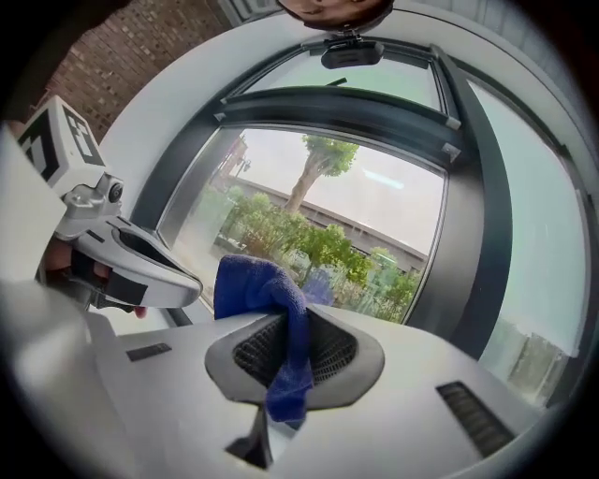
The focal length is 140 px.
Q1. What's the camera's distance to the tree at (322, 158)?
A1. 34.5 cm

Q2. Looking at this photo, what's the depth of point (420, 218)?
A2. 23.6 cm

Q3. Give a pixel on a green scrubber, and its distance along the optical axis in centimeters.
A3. not found

